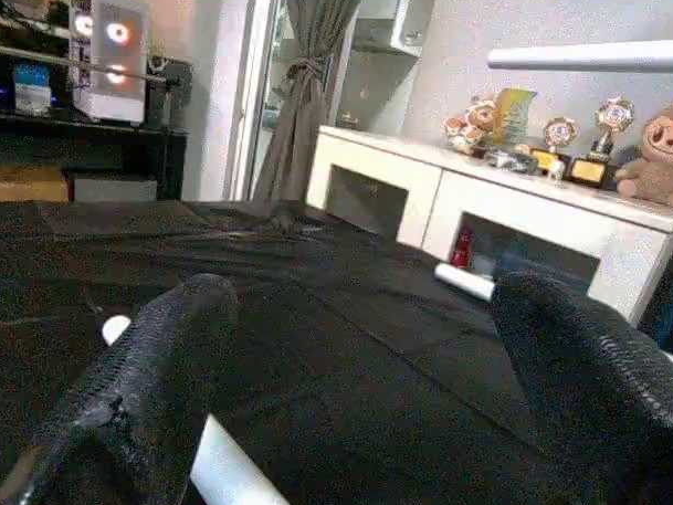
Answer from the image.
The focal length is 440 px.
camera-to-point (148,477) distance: 0.058 metres
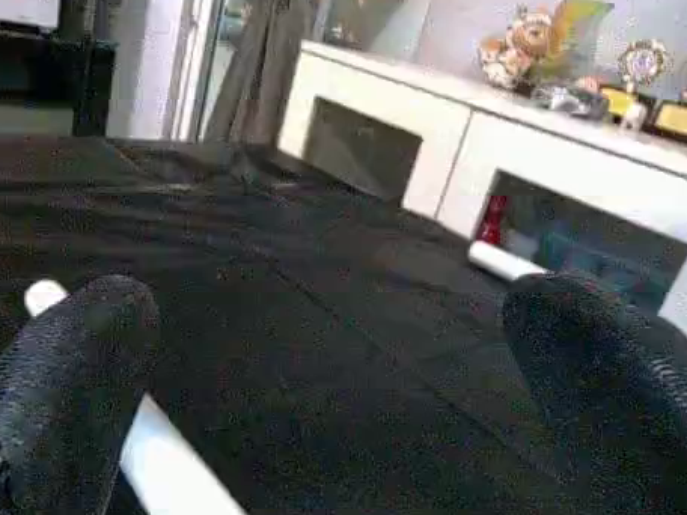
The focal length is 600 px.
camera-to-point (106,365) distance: 0.077 metres
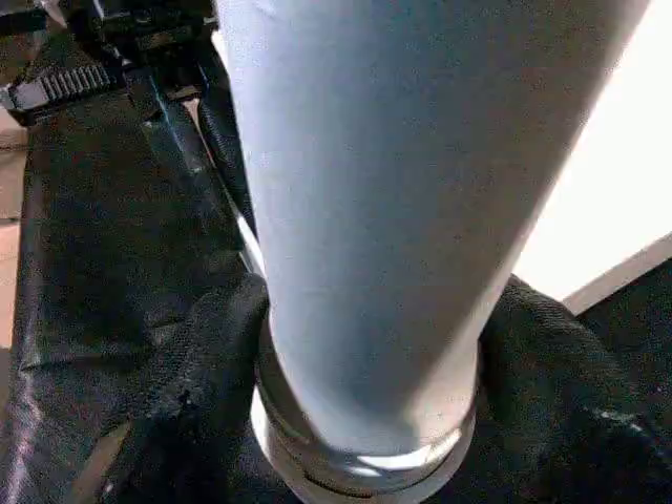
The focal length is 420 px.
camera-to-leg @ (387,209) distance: 0.049 metres
